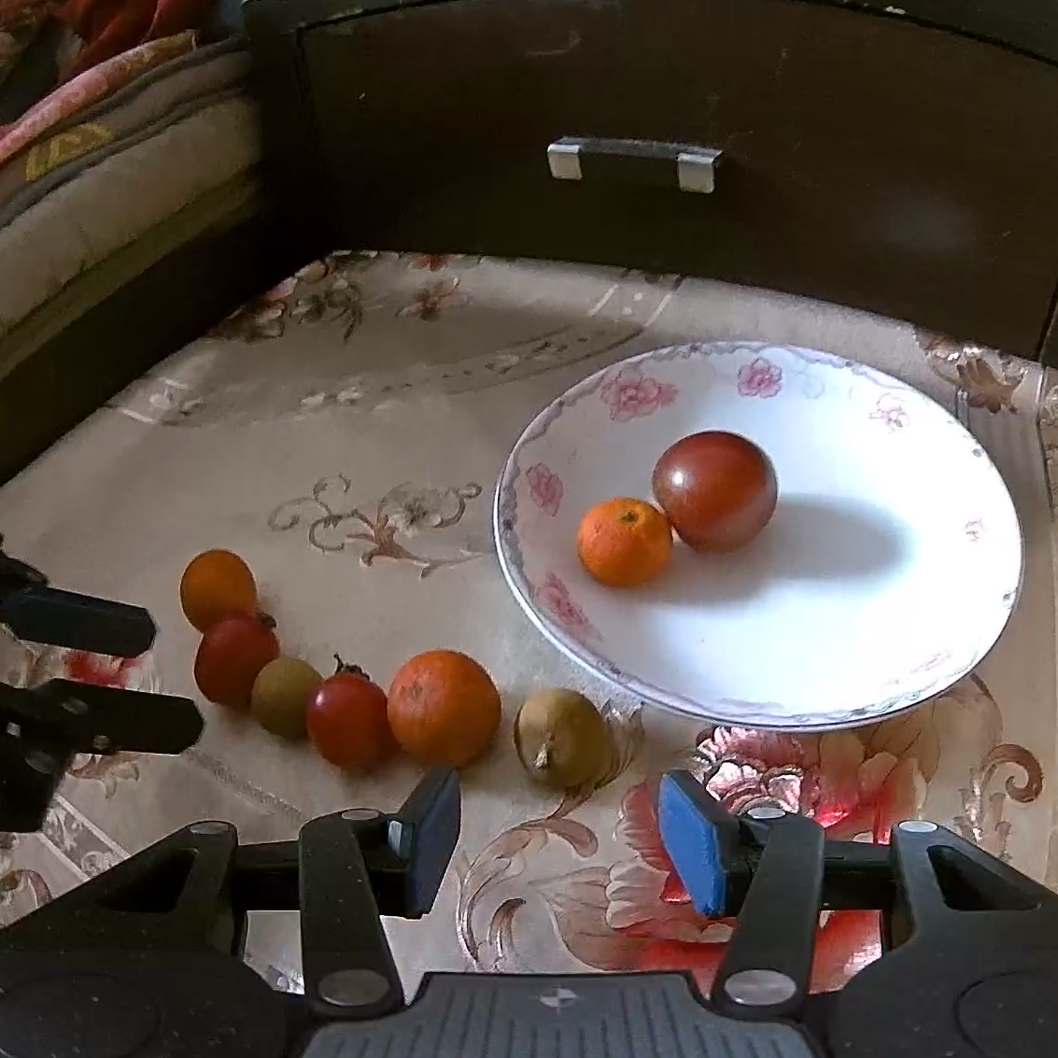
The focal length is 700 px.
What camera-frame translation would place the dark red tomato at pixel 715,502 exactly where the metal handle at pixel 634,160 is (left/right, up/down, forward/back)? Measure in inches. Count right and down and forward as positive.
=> -0.5, -7.7, 3.0
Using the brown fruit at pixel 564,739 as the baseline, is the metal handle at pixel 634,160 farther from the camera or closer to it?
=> farther
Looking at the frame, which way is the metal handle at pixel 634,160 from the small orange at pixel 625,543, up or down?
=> up
